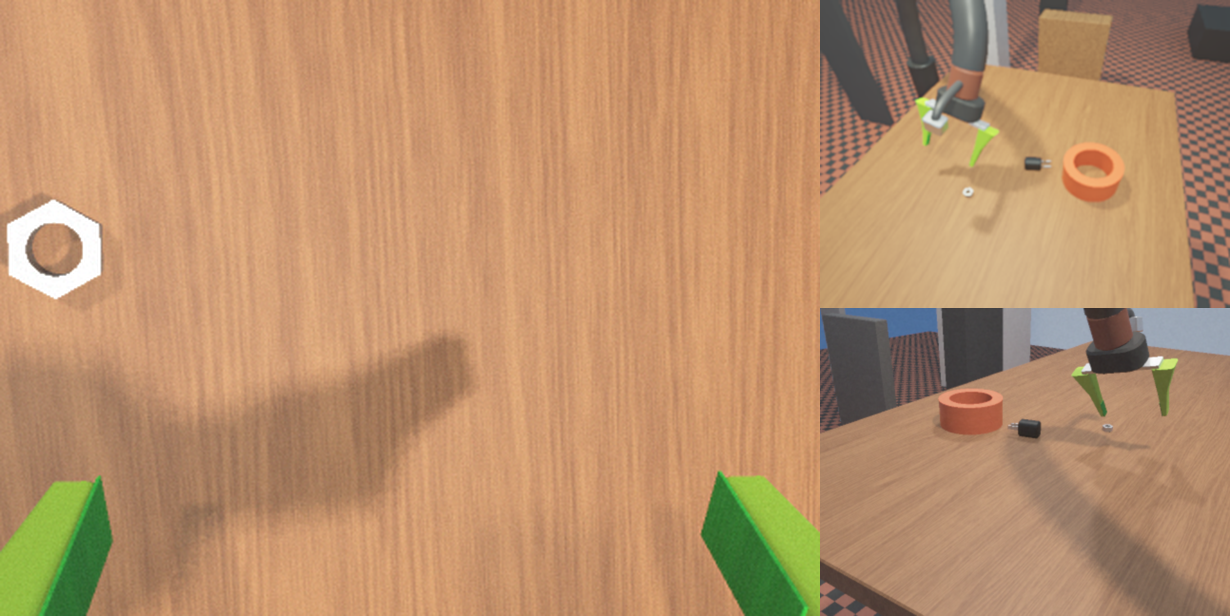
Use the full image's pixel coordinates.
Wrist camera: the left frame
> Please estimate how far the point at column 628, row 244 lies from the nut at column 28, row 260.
13 cm
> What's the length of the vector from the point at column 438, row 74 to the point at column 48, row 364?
10 cm
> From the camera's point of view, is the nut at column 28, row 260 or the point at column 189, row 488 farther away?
the point at column 189, row 488
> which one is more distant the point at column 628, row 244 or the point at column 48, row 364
the point at column 628, row 244
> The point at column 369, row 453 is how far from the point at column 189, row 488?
4 cm
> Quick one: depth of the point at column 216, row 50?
16 cm
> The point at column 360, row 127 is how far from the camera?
17 cm
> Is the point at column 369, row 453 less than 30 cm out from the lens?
yes
